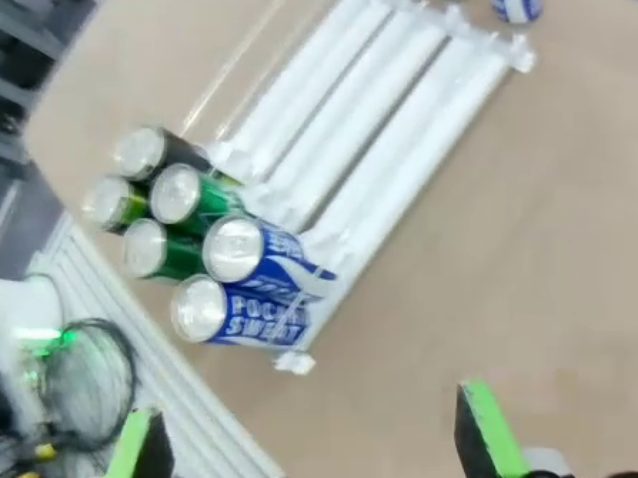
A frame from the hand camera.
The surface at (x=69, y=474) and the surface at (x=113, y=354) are 25.8 cm apart.
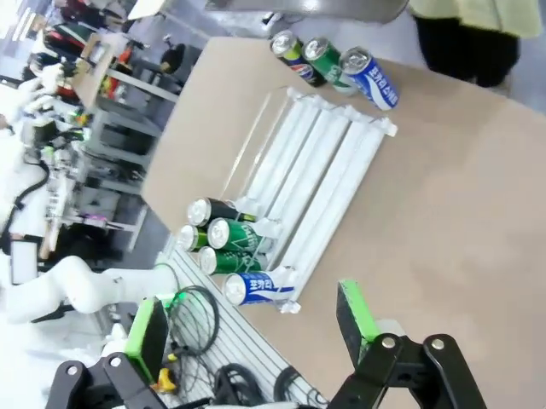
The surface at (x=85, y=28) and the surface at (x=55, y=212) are 244.6 cm apart.
